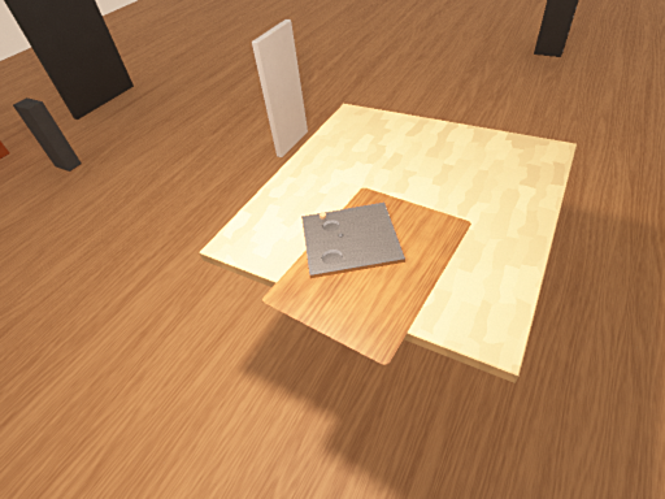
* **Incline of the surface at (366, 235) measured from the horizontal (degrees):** 0
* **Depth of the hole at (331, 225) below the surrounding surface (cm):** 1.0
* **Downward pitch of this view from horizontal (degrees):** 46
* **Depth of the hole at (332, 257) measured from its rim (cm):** 1.0
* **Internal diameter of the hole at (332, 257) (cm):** 4.4
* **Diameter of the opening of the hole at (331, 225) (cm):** 3.9
